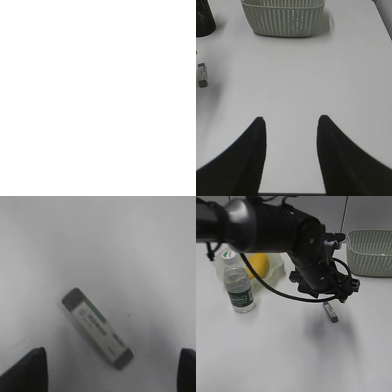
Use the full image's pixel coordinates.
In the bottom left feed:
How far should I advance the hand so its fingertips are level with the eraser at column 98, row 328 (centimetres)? 6 centimeters
